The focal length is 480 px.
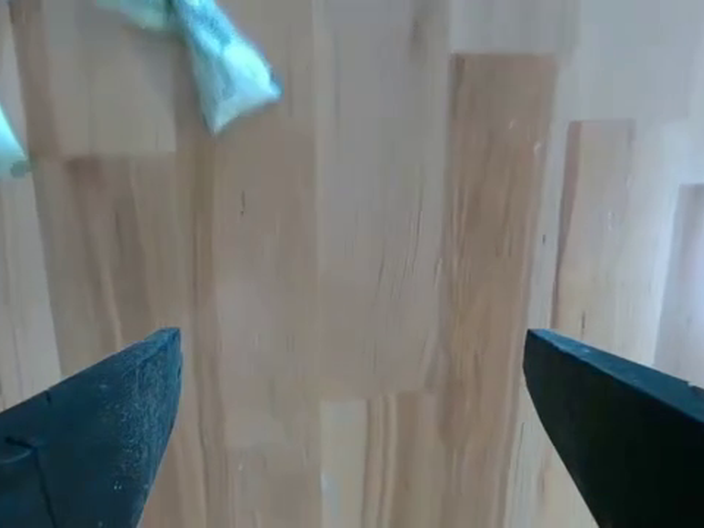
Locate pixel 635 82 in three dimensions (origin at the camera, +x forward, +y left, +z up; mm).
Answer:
(173, -98, 63)

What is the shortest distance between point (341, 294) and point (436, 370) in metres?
0.048

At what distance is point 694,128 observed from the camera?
0.181 metres

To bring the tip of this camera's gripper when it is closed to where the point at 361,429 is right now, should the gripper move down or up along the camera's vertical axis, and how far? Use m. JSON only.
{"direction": "down", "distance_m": 0.043}

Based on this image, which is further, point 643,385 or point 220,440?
point 220,440

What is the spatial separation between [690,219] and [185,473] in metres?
0.211

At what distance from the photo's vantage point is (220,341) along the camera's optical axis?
16.1 cm

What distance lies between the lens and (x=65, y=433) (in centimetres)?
6.1

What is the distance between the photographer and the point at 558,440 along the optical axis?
9.8 cm

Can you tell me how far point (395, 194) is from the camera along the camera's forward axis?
6.41 inches

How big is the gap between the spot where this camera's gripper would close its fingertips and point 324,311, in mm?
58

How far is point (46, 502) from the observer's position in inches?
2.25

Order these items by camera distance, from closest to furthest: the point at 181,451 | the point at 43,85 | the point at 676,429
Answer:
the point at 676,429
the point at 43,85
the point at 181,451

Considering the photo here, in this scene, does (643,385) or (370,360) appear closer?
(643,385)

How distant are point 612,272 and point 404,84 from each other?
10.6 centimetres

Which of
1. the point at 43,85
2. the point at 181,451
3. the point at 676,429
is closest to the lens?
the point at 676,429

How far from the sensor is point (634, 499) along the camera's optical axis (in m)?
0.079

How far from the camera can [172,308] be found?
0.155 meters

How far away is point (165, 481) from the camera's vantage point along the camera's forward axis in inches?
6.56

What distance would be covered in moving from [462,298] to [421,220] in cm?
3.3

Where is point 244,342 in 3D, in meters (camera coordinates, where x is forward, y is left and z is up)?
(0.162, 0.038, -0.027)

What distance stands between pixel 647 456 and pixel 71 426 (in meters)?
0.085

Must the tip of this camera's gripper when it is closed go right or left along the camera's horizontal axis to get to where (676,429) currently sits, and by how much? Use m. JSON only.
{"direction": "right", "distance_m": 0.044}

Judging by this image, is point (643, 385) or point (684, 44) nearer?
point (643, 385)

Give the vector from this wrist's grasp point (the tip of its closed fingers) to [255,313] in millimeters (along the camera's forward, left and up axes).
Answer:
(51, 35, 2)

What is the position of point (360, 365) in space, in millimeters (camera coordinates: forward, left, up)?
(173, -3, -37)

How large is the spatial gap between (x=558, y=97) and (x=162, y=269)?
5.75 inches
